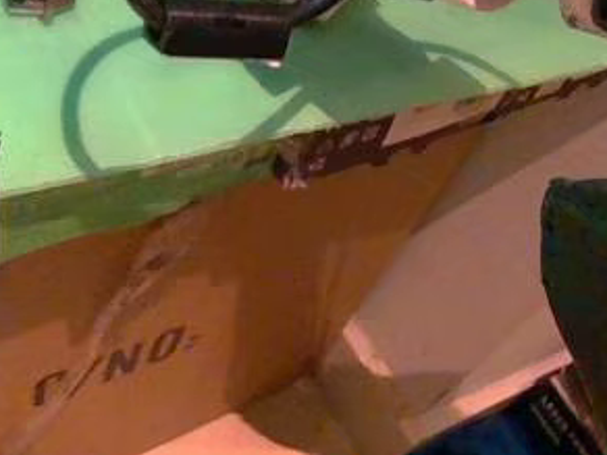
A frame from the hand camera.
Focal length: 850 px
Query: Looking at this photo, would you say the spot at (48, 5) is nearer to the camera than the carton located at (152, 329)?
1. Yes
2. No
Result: 1
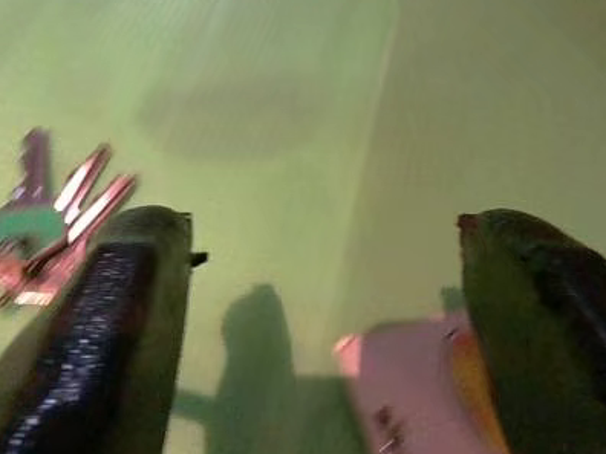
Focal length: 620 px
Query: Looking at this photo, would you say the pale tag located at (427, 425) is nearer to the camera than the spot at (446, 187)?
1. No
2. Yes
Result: 2
